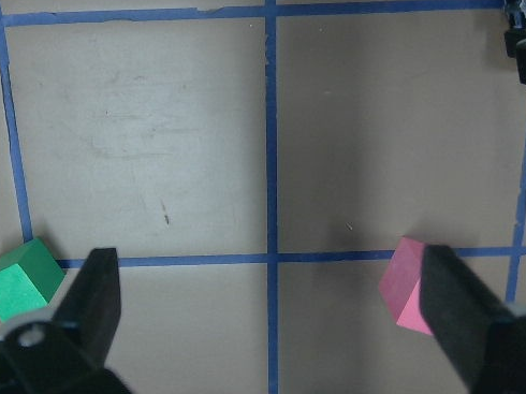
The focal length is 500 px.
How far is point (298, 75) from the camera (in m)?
0.446
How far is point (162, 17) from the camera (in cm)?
43.4
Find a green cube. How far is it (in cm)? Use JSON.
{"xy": [20, 283], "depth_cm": 45.0}
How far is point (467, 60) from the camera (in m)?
0.442
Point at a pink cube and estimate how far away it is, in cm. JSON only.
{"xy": [399, 286], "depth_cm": 46.0}
